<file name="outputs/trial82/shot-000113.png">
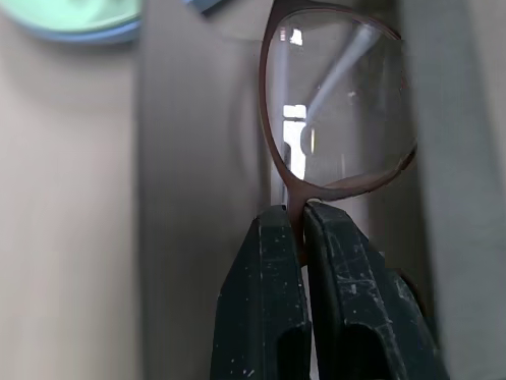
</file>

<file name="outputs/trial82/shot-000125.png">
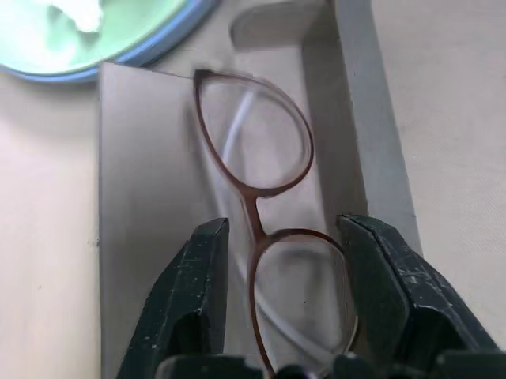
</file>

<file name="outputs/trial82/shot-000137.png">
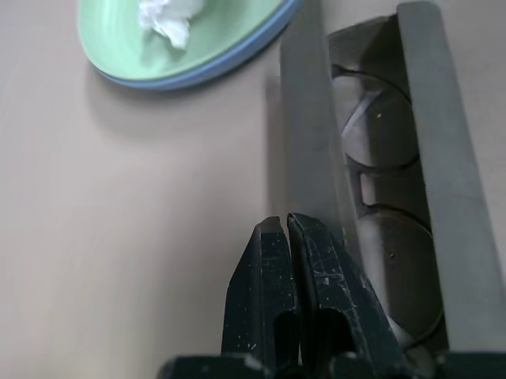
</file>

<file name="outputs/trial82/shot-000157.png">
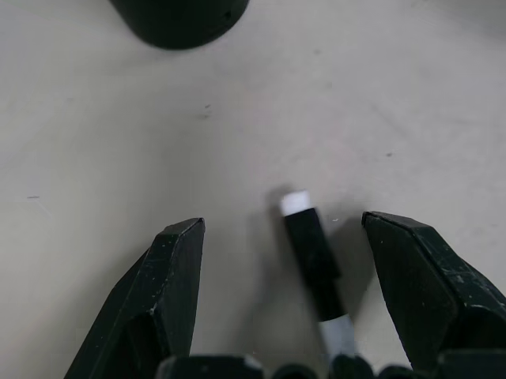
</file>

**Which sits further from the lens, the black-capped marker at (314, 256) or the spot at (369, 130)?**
spot at (369, 130)

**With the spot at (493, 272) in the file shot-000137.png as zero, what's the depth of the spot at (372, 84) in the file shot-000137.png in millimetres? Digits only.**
50

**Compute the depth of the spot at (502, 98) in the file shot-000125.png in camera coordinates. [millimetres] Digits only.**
125

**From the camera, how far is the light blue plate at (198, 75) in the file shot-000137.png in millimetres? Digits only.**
179

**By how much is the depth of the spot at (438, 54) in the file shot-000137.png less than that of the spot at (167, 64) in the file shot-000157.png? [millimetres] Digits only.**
27

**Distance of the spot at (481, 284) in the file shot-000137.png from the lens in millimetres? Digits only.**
78

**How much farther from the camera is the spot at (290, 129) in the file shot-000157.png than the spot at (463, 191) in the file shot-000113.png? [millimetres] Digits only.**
22

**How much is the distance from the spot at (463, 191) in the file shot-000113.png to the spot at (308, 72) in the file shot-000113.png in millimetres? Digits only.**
60

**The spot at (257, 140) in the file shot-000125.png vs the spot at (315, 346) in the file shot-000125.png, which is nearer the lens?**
spot at (315, 346) in the file shot-000125.png

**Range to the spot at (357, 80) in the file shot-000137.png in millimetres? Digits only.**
132

